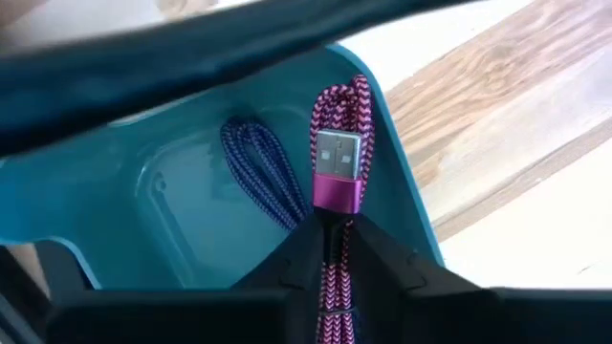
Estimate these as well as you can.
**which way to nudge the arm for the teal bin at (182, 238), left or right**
Left.

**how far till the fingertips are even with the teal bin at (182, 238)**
About 6.7 cm.

